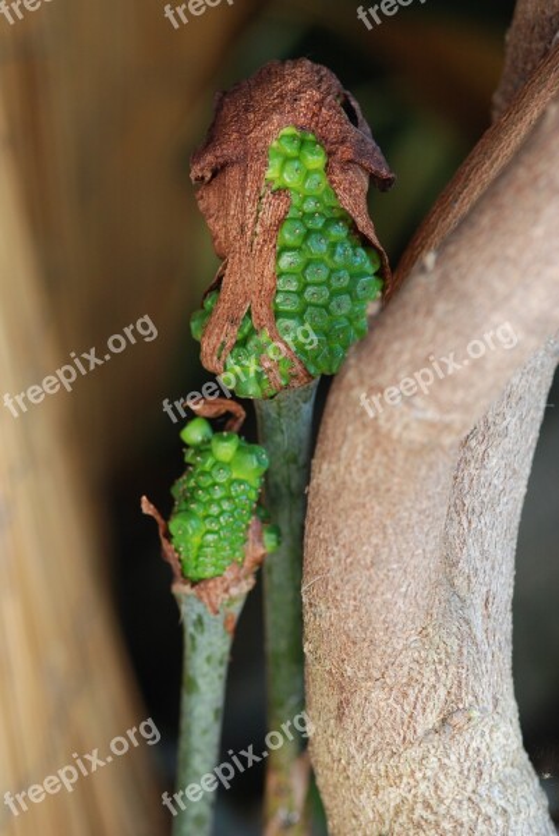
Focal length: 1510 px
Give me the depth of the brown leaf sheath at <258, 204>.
~25.7 cm
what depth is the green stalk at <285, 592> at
~30.6 cm
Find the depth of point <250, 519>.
~27.7 cm
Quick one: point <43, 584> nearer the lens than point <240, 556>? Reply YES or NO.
NO
